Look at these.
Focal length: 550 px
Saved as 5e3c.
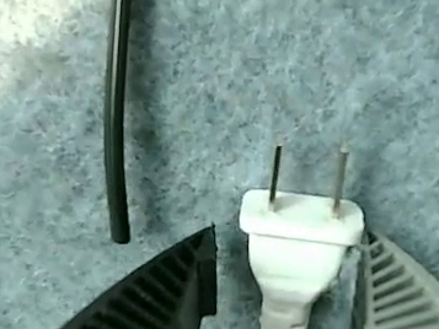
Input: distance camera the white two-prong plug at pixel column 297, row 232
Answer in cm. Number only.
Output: 11.3
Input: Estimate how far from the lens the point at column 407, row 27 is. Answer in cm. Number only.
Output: 10.5
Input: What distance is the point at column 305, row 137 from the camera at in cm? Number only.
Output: 11.4
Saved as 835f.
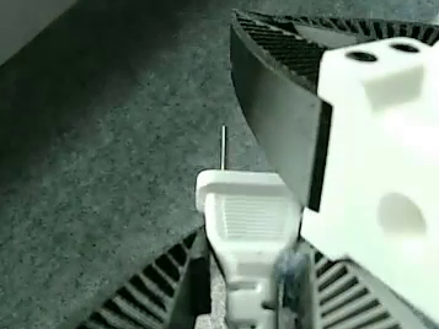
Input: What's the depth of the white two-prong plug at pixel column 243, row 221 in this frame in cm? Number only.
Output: 12.5
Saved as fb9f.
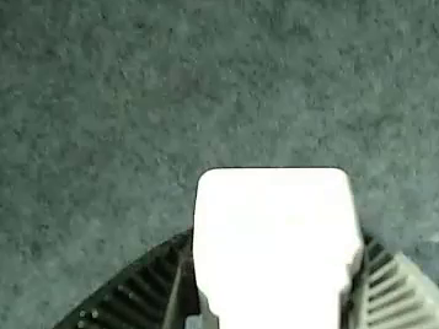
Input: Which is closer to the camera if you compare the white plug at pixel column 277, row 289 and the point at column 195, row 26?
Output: white plug at pixel column 277, row 289
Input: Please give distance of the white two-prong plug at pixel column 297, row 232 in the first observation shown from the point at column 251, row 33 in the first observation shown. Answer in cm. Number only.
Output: 4.1
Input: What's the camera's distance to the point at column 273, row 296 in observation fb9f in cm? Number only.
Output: 10.8
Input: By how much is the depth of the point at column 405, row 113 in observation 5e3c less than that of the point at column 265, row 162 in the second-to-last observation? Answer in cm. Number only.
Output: 31.9
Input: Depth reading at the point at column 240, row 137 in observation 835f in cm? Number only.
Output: 44.7
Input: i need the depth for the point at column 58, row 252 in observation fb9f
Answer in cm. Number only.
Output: 21.8
